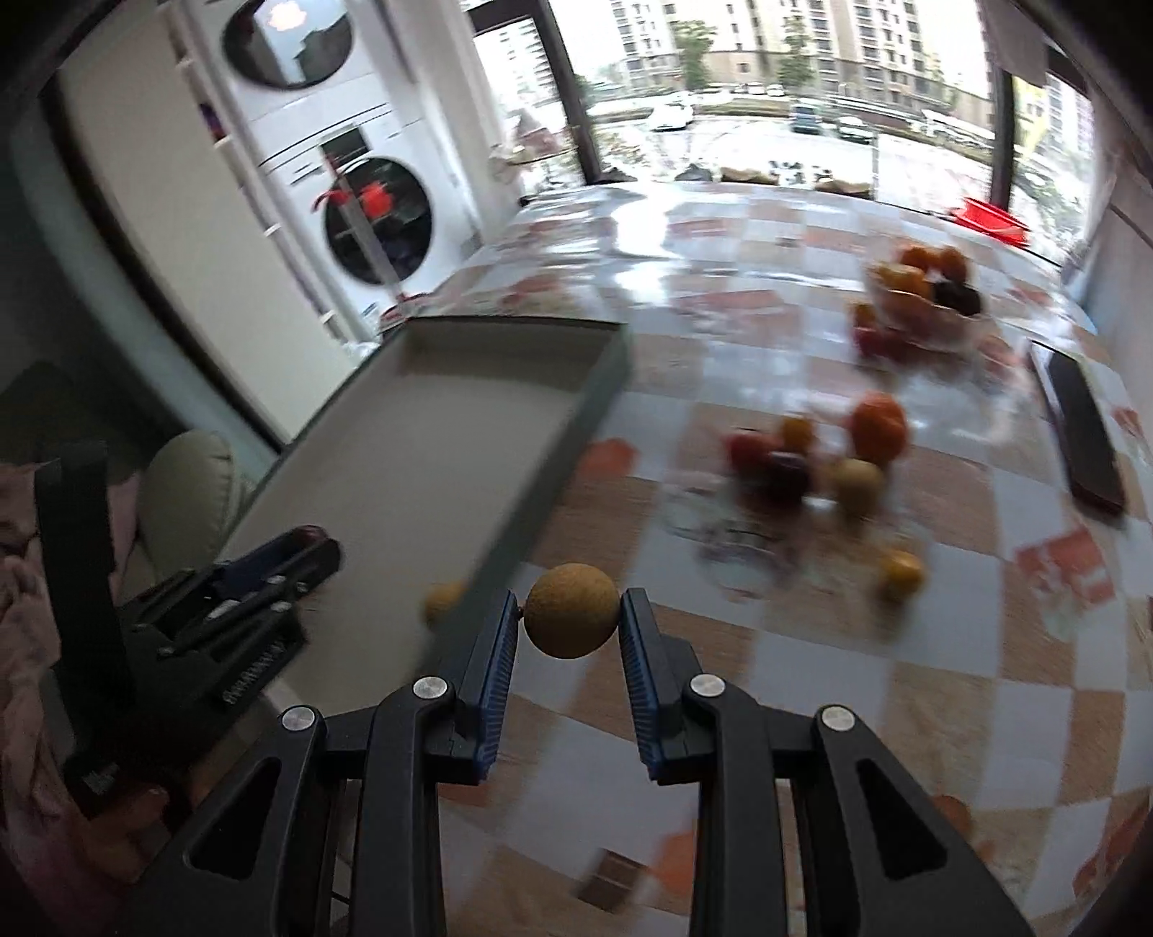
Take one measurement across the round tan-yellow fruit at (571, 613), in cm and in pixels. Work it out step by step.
Actual size ≈ 2.6 cm
Opposite edges: (571, 563), (571, 659)
Size in pixels = 659 - 563 = 96 px
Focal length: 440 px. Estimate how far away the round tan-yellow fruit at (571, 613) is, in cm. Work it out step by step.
Depth = focal length * actual size / size in pixels = 440 * 2.6 / 96 = 11.9 cm
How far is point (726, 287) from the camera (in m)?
0.318
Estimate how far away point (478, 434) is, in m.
0.281
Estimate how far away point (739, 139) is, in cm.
203.2
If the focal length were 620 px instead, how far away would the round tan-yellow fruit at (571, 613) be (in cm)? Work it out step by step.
Depth = focal length * actual size / size in pixels = 620 * 2.6 / 96 = 16.8 cm
